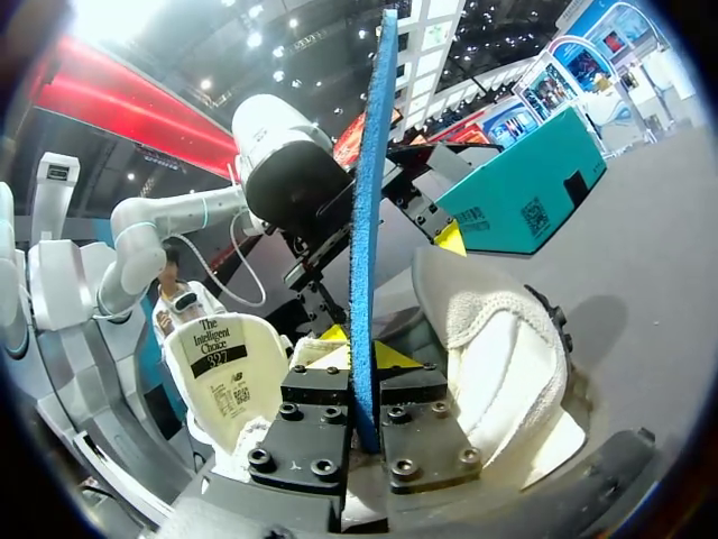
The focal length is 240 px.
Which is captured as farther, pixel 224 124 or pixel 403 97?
pixel 403 97

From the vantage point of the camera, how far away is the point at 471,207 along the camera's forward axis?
0.375 m

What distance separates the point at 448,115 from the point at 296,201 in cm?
759.5

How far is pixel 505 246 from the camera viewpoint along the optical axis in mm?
339

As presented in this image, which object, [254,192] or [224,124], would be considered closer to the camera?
[254,192]

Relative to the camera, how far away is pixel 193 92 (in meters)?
3.150

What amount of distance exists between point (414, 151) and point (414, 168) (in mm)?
217

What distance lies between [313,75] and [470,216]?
5814 millimetres

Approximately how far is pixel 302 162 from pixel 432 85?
7.551m

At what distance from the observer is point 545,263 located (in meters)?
0.227

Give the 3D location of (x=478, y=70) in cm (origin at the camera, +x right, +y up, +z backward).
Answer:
(348.7, 573.3, -490.1)

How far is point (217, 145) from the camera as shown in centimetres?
434.1

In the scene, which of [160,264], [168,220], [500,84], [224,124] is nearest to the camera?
[160,264]

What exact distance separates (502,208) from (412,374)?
29.1 centimetres

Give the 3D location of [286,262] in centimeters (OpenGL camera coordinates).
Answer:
(-90.6, -4.2, -269.2)

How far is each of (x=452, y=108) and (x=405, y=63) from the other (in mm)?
2060

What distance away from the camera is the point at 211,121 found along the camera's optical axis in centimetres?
388.5

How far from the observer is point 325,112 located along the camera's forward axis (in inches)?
213.07

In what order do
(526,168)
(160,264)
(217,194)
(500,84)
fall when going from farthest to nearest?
1. (500,84)
2. (217,194)
3. (160,264)
4. (526,168)

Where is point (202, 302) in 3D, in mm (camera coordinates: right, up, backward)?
(-987, -269, -1196)

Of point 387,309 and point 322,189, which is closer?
point 322,189

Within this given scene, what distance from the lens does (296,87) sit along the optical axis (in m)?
4.318

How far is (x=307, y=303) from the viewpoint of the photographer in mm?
184
